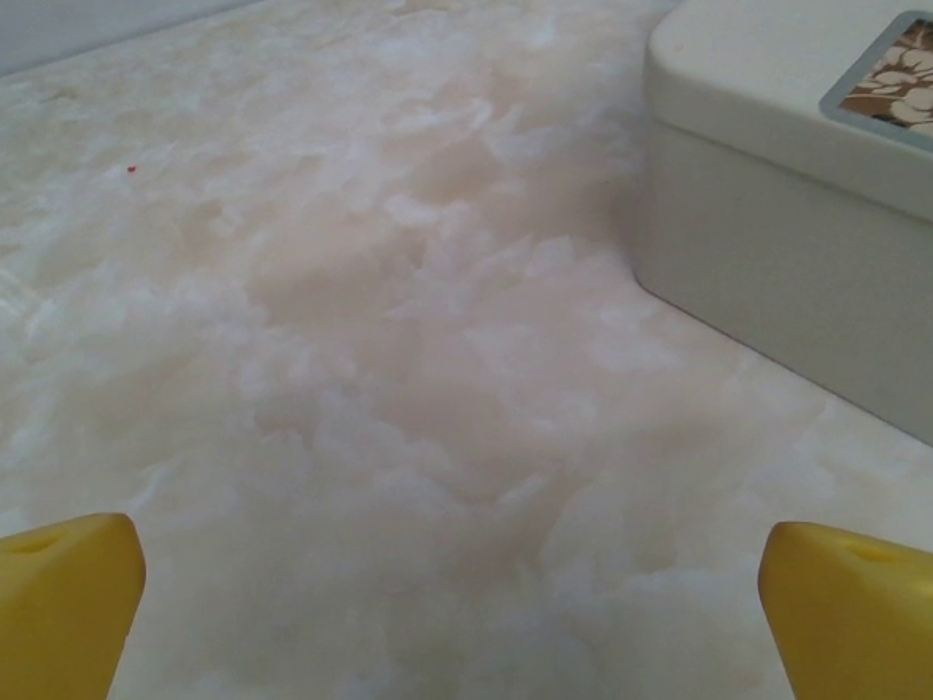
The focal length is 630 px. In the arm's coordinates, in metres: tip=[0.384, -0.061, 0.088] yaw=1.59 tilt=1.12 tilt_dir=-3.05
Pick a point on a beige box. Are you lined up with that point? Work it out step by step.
Beige box: at (801, 210)
Going straight down, the gripper lands at: (495, 649)
Gap right in the picture ≈ 0.077 m
Gap up in the picture ≈ 0.075 m
Picture right, in the arm's axes = (cos(yaw), sin(yaw)) = (cos(1.59), sin(1.59)) = (-0.019, 1.000)
Picture up, in the arm's axes = (-sin(yaw), cos(yaw)) = (-1.000, -0.019)
Move = gap right × picture right + gap up × picture up = 0.077 × (-0.019, 1.000) + 0.075 × (-1.000, -0.019) = (-0.076, 0.076) m
New position = tip + move = (0.384, -0.061) + (-0.076, 0.076) = (0.308, 0.015) m
Length of the move = √((-0.076)² + 0.076²) = 0.107 m
Lined up (within 0.02 m)? 0.107 ≥ 0.02, so no
